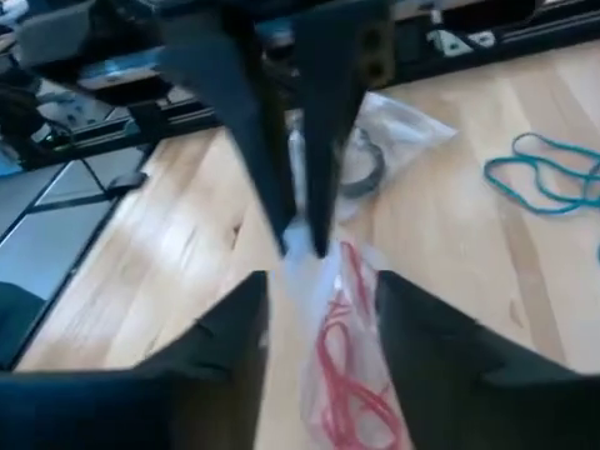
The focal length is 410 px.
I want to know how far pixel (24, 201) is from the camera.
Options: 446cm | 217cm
217cm

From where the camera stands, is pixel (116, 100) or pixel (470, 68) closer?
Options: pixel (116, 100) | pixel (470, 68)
pixel (116, 100)

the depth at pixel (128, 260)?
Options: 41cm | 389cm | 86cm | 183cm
41cm

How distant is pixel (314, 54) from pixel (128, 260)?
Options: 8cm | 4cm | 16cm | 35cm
35cm

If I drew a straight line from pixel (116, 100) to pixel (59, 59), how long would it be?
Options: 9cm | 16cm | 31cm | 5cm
5cm

